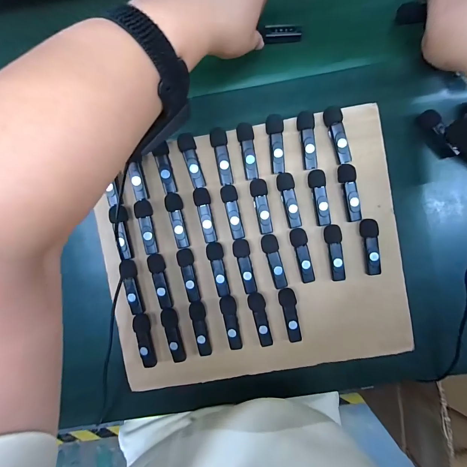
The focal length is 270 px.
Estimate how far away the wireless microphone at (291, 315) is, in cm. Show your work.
Edges: (284, 288), (298, 341)
Actual span across the line of sight ≈ 6.6 cm
Span in the image = √((298 − 284)² + (341 − 288)²) = 55 px
Distance from the camera = focal length × actual span / span in the image = 270 × 6.6 / 55 = 32.4 cm
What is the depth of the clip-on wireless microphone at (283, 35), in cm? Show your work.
Edges: (261, 34), (302, 31)
Actual span across the line of sight ≈ 5.2 cm
Span in the image = √((302 − 261)² + (34 − 31)²) = 41 px
Distance from the camera = focal length × actual span / span in the image = 270 × 5.2 / 41 = 34.2 cm
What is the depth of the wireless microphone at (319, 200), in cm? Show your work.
Edges: (315, 169), (322, 226)
Actual span across the line of sight ≈ 6.6 cm
Span in the image = √((322 − 315)² + (226 − 169)²) = 57 px
Distance from the camera = focal length × actual span / span in the image = 270 × 6.6 / 57 = 31.3 cm
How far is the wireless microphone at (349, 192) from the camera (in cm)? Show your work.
Edges: (345, 164), (353, 221)
Actual span across the line of sight ≈ 6.8 cm
Span in the image = √((353 − 345)² + (221 − 164)²) = 58 px
Distance from the camera = focal length × actual span / span in the image = 270 × 6.8 / 58 = 31.7 cm
